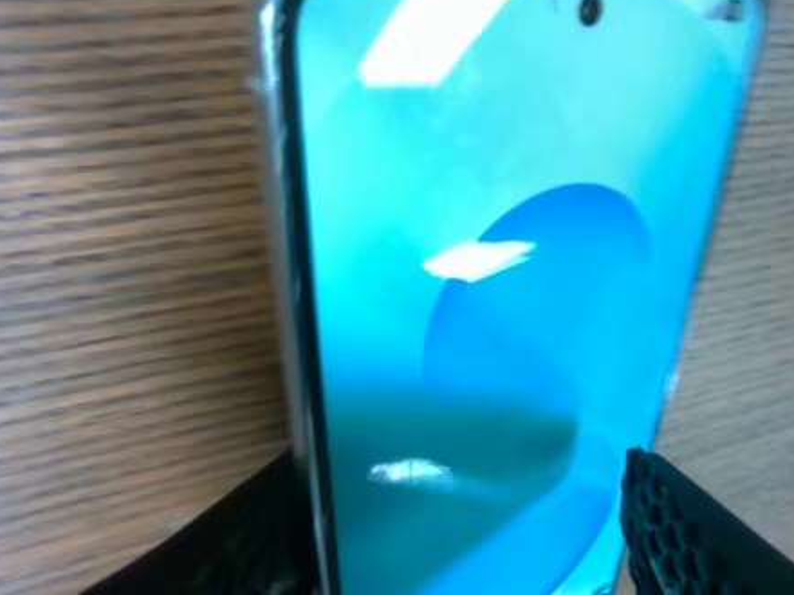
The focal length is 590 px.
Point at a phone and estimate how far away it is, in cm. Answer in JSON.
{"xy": [504, 87], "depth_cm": 7.3}
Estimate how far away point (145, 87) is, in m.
0.07
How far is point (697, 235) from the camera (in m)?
0.10
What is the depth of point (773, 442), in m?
0.16
